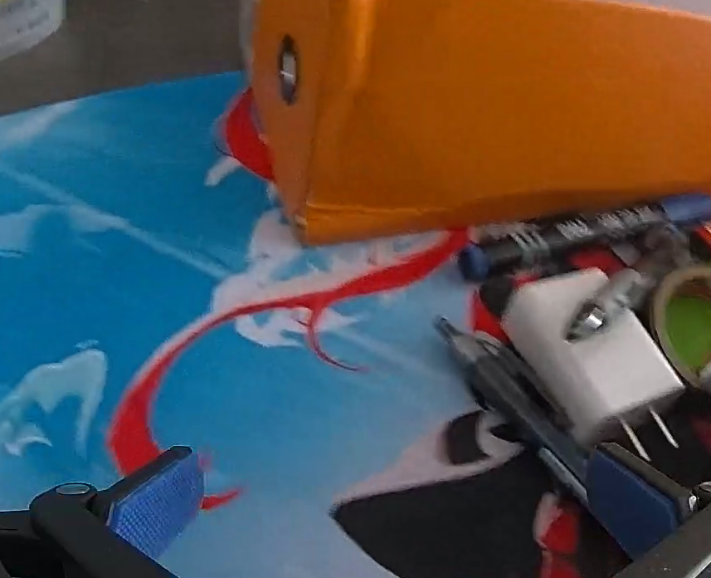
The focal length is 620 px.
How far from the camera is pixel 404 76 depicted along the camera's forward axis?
185 millimetres

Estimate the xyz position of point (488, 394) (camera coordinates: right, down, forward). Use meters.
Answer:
(0.041, 0.033, 0.188)

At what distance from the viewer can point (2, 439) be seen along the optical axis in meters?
0.164

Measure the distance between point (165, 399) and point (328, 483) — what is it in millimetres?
56

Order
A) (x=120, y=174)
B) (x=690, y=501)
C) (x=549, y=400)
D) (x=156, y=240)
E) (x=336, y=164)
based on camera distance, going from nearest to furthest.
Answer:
(x=690, y=501) < (x=549, y=400) < (x=336, y=164) < (x=156, y=240) < (x=120, y=174)

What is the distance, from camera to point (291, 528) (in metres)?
0.158

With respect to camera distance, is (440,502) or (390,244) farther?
(390,244)

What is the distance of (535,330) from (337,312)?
0.067m

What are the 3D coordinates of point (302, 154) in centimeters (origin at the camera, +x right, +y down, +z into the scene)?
(-1.8, -4.6, 20.8)

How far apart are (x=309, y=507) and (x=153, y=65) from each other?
0.876 ft

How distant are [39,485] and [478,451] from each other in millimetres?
131

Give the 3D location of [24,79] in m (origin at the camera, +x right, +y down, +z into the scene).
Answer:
(-0.194, -0.121, 0.309)

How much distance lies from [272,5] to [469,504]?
0.203 m

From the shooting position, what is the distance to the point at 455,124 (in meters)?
0.203

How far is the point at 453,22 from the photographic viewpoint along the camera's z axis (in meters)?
0.175

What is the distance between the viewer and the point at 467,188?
8.85 inches

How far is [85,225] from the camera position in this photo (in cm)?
22.9

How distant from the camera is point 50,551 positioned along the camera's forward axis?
3.13 inches

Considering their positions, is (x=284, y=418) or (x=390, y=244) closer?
(x=284, y=418)

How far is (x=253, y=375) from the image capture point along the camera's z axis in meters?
0.191

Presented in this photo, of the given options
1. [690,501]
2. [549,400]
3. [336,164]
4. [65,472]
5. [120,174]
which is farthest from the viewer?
[120,174]

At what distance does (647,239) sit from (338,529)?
0.583ft
